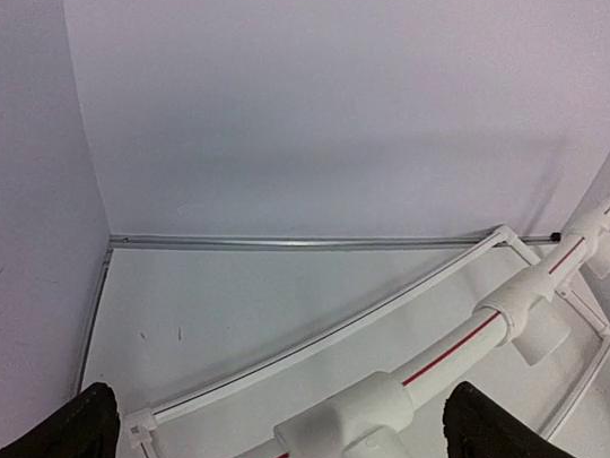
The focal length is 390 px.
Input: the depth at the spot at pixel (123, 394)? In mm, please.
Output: Close to 503 millimeters.
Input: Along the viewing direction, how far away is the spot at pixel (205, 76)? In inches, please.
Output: About 21.4 inches.
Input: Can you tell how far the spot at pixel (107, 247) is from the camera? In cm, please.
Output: Maybe 70.4 centimeters.
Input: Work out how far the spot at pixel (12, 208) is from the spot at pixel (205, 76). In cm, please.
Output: I'd say 33.8 centimeters.
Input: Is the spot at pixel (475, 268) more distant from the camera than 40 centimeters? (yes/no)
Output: Yes
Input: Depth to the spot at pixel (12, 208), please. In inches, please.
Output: Maybe 14.1 inches.
